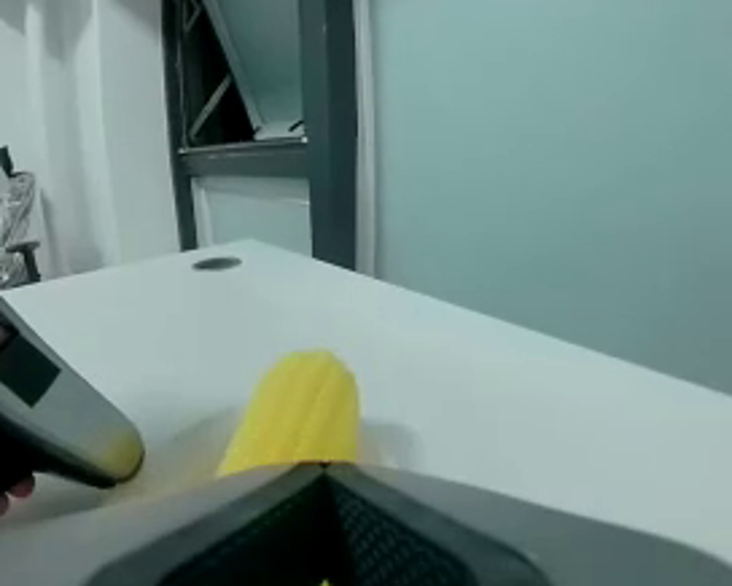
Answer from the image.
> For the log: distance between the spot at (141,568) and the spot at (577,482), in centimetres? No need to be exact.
That's roughly 20 centimetres.
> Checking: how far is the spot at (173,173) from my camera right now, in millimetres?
Around 1444 millimetres.
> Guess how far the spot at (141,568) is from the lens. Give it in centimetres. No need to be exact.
About 6 centimetres from the camera.
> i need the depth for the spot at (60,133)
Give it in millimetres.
It's about 1524 millimetres away.
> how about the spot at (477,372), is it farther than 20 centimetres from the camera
Yep.
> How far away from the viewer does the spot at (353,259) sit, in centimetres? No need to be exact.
Approximately 100 centimetres.
